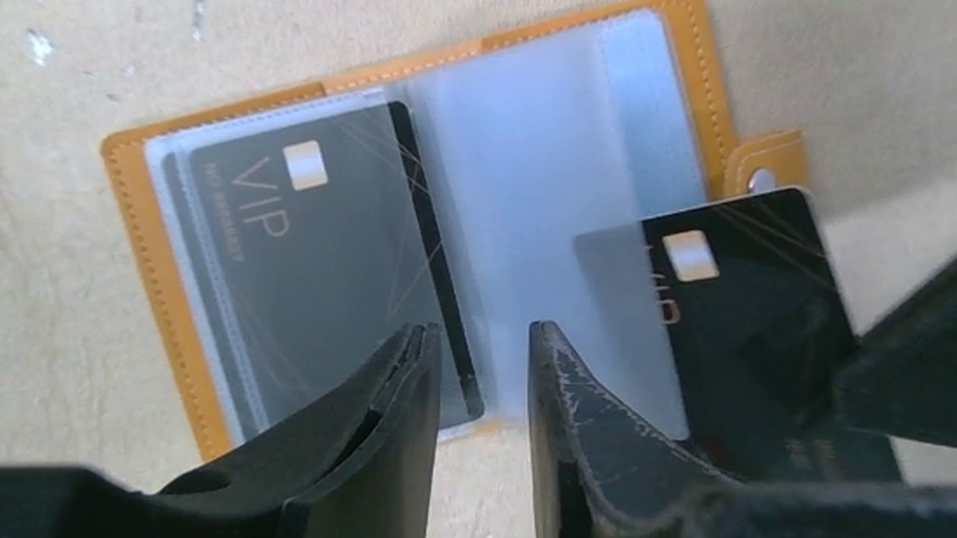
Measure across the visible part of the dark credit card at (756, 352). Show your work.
Real size ≈ 3.7 cm
Edges: (678, 371), (850, 331)
Size in pixels = √((850 − 678)² + (371 − 331)²) = 177 px
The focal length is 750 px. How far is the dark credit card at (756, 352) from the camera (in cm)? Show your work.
Distance from the camera = focal length × real size / size in pixels = 750 × 3.7 / 177 = 15.7 cm
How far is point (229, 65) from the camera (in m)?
0.194
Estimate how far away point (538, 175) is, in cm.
18.9
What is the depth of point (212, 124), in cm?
18.3
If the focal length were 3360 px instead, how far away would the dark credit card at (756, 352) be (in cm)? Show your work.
Distance from the camera = focal length × real size / size in pixels = 3360 × 3.7 / 177 = 70.2 cm
